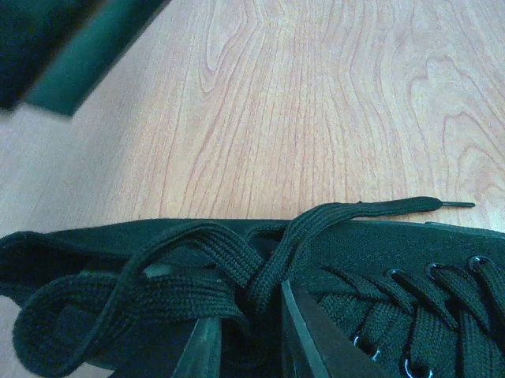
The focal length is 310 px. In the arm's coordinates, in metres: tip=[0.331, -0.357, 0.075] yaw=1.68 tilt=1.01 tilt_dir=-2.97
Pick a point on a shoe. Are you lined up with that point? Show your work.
Shoe: pixel (414, 269)
Going straight down, the gripper lands at: (251, 301)
Gap right in the image ≈ 0.060 m
Gap up in the image ≈ 0.017 m
Image right, in the arm's axes = (cos(yaw), sin(yaw)) = (cos(1.68), sin(1.68)) = (-0.109, 0.994)
Image up, in the arm's axes = (-sin(yaw), cos(yaw)) = (-0.994, -0.109)
Move = gap right × image right + gap up × image up = 0.060 × (-0.109, 0.994) + 0.017 × (-0.994, -0.109) = (-0.023, 0.058) m
Target = tip + move = (0.331, -0.357) + (-0.023, 0.058) = (0.308, -0.299) m
Length of the move = √((-0.023)² + 0.058²) = 0.062 m
Lined up (within 0.02 m)? 0.062 ≥ 0.02, so no
